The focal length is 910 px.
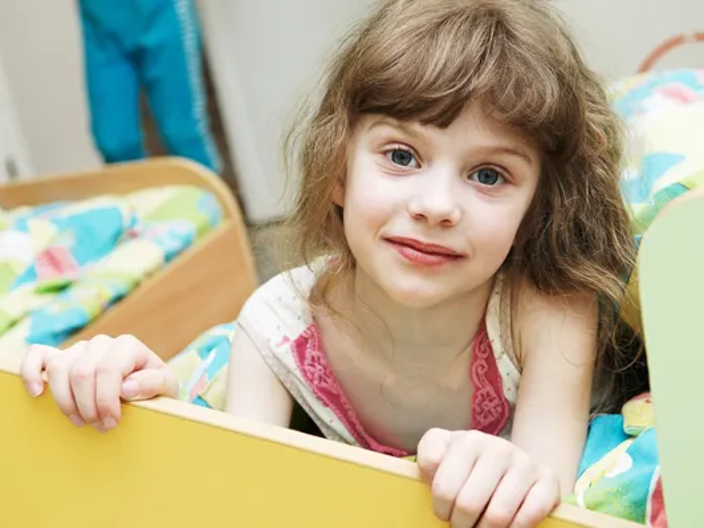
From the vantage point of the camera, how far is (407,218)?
755 millimetres

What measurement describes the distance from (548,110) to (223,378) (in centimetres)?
49

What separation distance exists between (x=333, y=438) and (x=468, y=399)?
0.49 feet

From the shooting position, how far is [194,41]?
2336 millimetres

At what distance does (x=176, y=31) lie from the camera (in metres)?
2.29

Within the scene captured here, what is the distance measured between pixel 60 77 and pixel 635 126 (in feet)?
6.62

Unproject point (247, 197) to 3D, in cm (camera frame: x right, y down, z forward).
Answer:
(-31, -20, 273)

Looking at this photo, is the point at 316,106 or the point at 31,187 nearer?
the point at 316,106

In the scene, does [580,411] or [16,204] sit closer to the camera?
[580,411]

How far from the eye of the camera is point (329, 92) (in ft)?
2.86

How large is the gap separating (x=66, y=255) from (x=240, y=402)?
75 centimetres

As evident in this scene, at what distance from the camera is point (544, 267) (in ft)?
2.80

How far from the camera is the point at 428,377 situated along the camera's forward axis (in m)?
0.92

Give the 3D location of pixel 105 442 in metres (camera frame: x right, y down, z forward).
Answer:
(-0.18, 0.13, 0.68)

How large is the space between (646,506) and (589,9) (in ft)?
4.97

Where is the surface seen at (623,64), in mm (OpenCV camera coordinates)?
(588, -431, 1977)

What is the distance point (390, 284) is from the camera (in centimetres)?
78

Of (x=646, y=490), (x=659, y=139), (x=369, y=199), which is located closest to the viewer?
(x=646, y=490)

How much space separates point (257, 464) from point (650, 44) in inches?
63.6

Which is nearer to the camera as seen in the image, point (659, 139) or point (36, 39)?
point (659, 139)

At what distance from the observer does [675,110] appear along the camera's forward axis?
1206 mm

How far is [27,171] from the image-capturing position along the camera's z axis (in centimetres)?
272

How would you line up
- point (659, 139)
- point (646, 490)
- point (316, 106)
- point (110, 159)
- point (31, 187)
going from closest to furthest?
point (646, 490), point (316, 106), point (659, 139), point (31, 187), point (110, 159)
